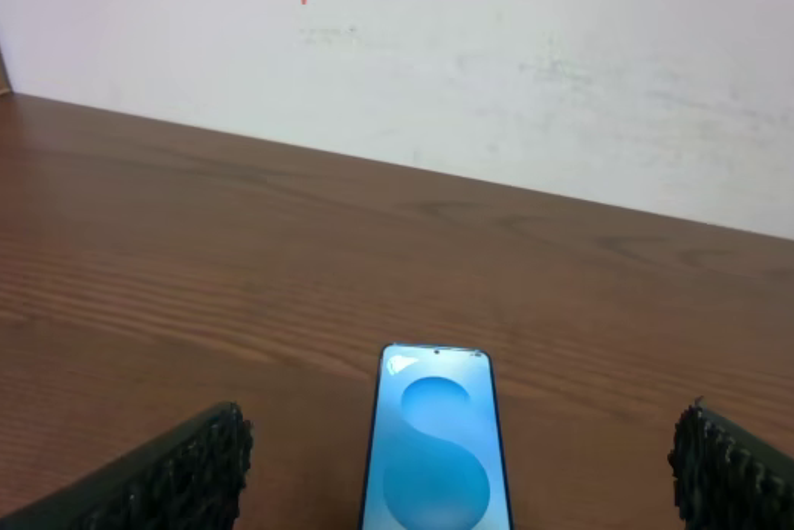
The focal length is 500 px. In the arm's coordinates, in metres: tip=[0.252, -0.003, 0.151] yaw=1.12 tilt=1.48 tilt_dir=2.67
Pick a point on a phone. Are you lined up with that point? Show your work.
Phone: pixel (437, 471)
Going straight down, the gripper lands: below the image
Offset right in the image ≈ 0.014 m
Offset up in the image ≈ 0.104 m
Image right, in the arm's axes = (cos(yaw), sin(yaw)) = (cos(1.12), sin(1.12)) = (0.436, 0.900)
Image up, in the arm's axes = (-sin(yaw), cos(yaw)) = (-0.900, 0.436)
Move = offset right × image right + offset up × image up = 0.014 × (0.436, 0.900) + 0.104 × (-0.900, 0.436) = (-0.087, 0.058) m
Target = tip + move = (0.252, -0.003) + (-0.087, 0.058) = (0.165, 0.055) m
Distance to move = √((-0.087)² + 0.058²) = 0.105 m
Lined up (within 0.02 m)? 0.105 ≥ 0.02, so no
